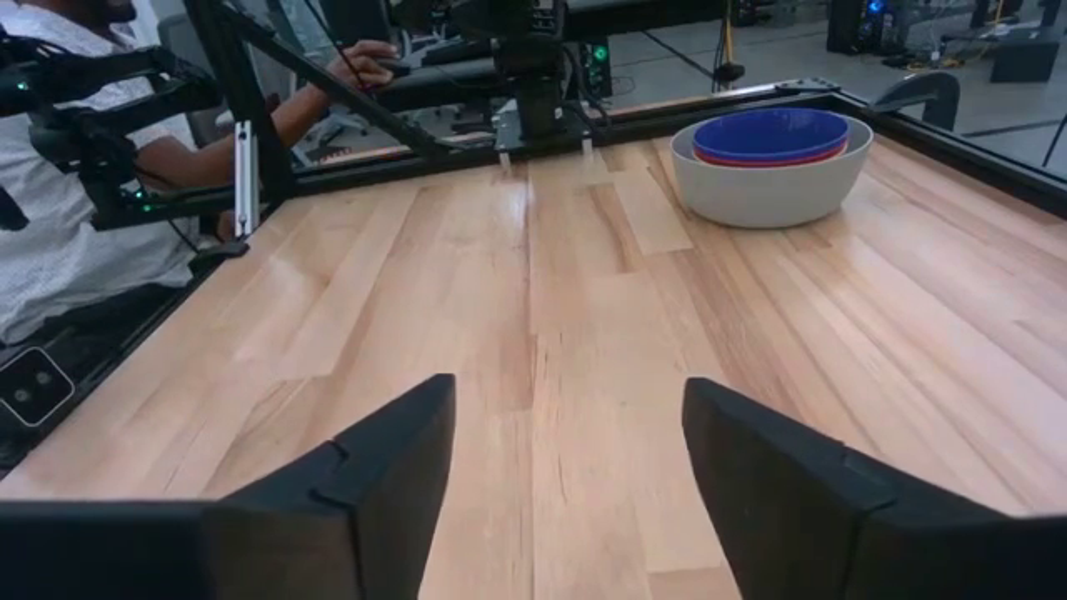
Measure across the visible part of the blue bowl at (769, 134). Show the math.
True size ≈ 12.2 cm
Edges: (696, 135), (847, 135)
Apparent size = 847 - 696 = 151 px
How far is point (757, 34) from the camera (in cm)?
515.7
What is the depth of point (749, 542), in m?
0.08
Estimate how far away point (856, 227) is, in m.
0.42
